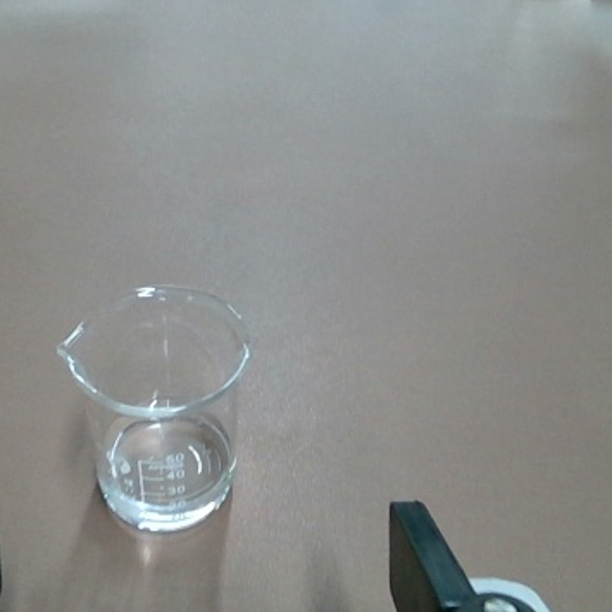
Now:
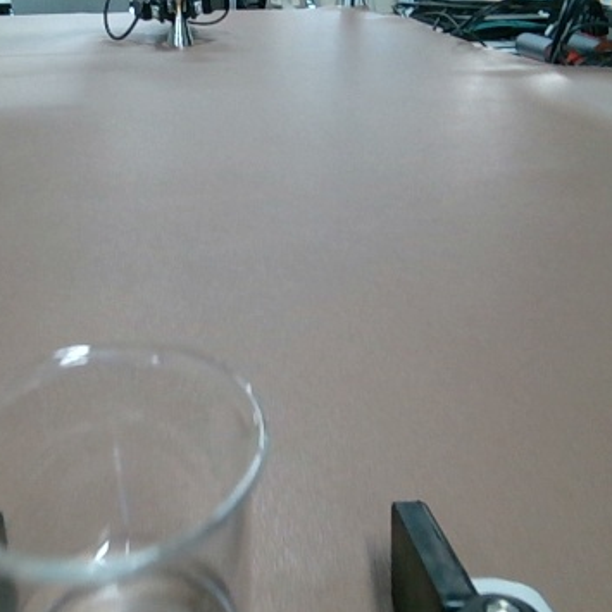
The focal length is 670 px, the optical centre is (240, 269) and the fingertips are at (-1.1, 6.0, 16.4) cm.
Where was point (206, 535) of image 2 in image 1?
[214, 400]
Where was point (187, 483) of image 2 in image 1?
[204, 366]
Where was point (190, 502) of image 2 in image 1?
[205, 378]
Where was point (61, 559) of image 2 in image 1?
[130, 404]
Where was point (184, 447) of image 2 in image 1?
[204, 343]
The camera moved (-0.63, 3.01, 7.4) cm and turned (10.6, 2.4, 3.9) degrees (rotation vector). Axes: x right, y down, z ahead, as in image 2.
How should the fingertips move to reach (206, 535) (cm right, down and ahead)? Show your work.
In image 1: (214, 400)
Lens distortion: small
Corrected for the turn = (214, 400) rotated by (-10.6, -2.4, -3.9) degrees = (197, 538)
Parallax in x = 197 - 206 = -9 px, too small to triangulate
Estimated depth ~ 14.9 cm
Right of the camera = (x - centre x) * depth / focal length = (206 - 240) * 14.9 / 670 = -0.8 cm
Down from the camera = (y - centre y) * depth / focal length = (535 - 269) * 14.9 / 670 = 5.9 cm
Offset = (right, down, depth) - fingertips = (-0.8, 5.9, 14.9) - (-1.1, 6.0, 16.4) = (0.3, -0.1, -1.5) cm
Would the fingertips close on that exact spot? yes
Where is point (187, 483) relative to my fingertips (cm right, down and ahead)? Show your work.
In image 1: (204, 366)
Lens distortion: small
Corrected for the turn = (204, 366) rotated by (-10.6, -2.4, -3.9) degrees = (185, 501)
Parallax in y = 501 - 483 = 18 px
Pixels from centre = 501 - 269 = 232 px
Depth = (focal length * move down - pixels from centre * move ahead) / parallax = (670 * 3.01 - 232 * 7.4) / 18 = (2016.7 - 1716.8) / 18 = 299.9 / 18 = 16.7 cm
Right of the camera = (x - centre x) * depth / focal length = (187 - 240) * 16.7 / 670 = -1.3 cm
Down from the camera = (y - centre y) * depth / focal length = (483 - 269) * 16.7 / 670 = 5.3 cm
Offset = (right, down, depth) - fingertips = (-1.3, 5.3, 16.7) - (-1.1, 6.0, 16.4) = (-0.2, -0.7, 0.3) cm
Would the fingertips close on that exact spot? yes
